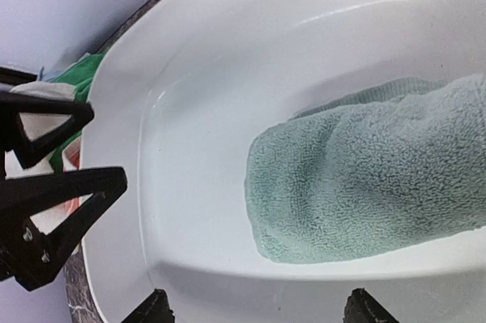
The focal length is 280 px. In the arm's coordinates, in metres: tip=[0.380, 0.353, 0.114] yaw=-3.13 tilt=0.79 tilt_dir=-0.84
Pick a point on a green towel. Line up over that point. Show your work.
Green towel: at (399, 165)
Spot straight below the gripper: (324, 267)
Gap right in the image ≈ 0.044 m
Gap up in the image ≈ 0.051 m
Image right, in the arm's axes = (cos(yaw), sin(yaw)) = (cos(-3.13), sin(-3.13)) = (-1.000, -0.012)
Image up, in the arm's axes = (-sin(yaw), cos(yaw)) = (0.012, -1.000)
Move = gap right * image right + gap up * image up = 0.044 * (-1.000, -0.012) + 0.051 * (0.012, -1.000) = (-0.043, -0.052) m
Target = tip + move = (0.380, 0.353) + (-0.043, -0.052) = (0.337, 0.301) m
Length of the move = sqrt((-0.043)^2 + (-0.052)^2) = 0.067 m
Lined up to begin with (within 0.02 m)? 0.067 >= 0.02, so no
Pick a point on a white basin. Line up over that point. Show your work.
White basin: at (255, 43)
Spot straight below the gripper: (324, 267)
Gap right in the image ≈ -0.071 m
Gap up in the image ≈ 0.172 m
Image right, in the arm's axes = (cos(yaw), sin(yaw)) = (cos(-3.13), sin(-3.13)) = (-1.000, -0.012)
Image up, in the arm's axes = (-sin(yaw), cos(yaw)) = (0.012, -1.000)
Move = gap right * image right + gap up * image up = -0.071 * (-1.000, -0.012) + 0.172 * (0.012, -1.000) = (0.073, -0.171) m
Target = tip + move = (0.380, 0.353) + (0.073, -0.171) = (0.453, 0.182) m
Length of the move = sqrt(0.073^2 + (-0.171)^2) = 0.186 m
Lined up to begin with (within 0.02 m)? 0.186 >= 0.02, so no
